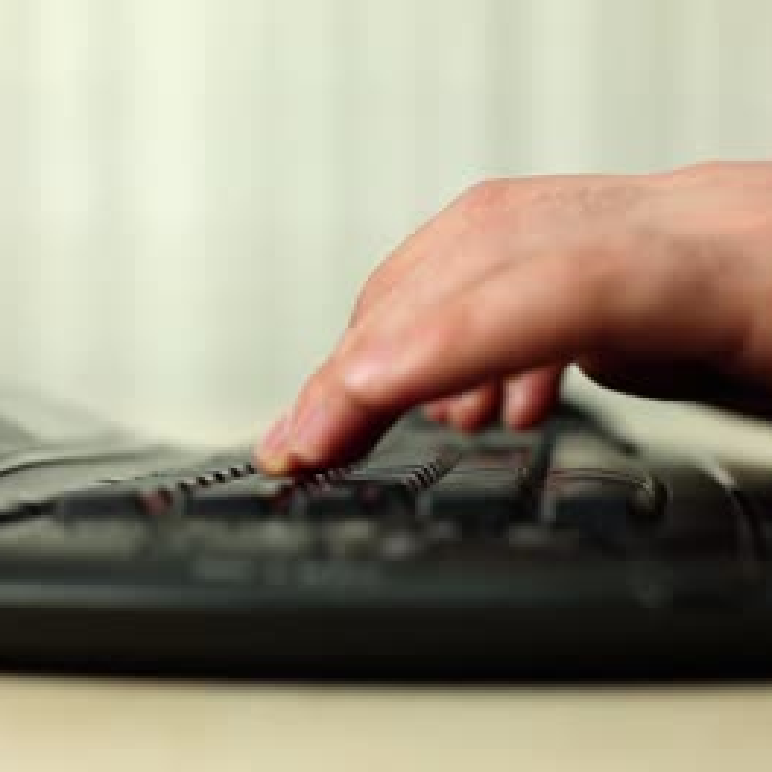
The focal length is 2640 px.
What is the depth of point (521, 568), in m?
0.42
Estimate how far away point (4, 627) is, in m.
0.43
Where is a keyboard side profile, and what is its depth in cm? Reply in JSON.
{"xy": [402, 562], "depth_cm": 42.3}
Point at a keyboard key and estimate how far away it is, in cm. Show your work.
Location: (115, 504)
Edges: (54, 507), (176, 498)
Size in the image = √((176 - 54)² + (507 - 498)²) = 122 px
Real size ≈ 2.1 cm
Depth = focal length × real size / size in the image = 2640 × 2.1 / 122 = 45.4 cm
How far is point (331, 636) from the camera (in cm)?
41.6
